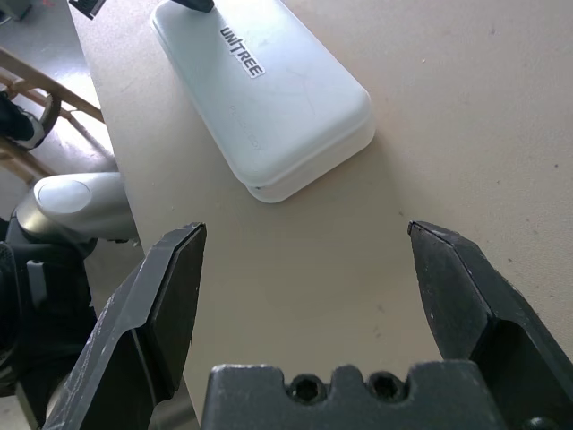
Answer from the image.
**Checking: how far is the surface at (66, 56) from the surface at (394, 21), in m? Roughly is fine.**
1.74 meters

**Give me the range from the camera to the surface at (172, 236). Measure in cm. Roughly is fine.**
10 centimeters

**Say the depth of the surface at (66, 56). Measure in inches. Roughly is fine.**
60 inches

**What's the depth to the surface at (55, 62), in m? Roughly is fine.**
1.53 meters

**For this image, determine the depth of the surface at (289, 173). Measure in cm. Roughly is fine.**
18 centimeters

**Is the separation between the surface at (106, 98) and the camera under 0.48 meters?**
Yep

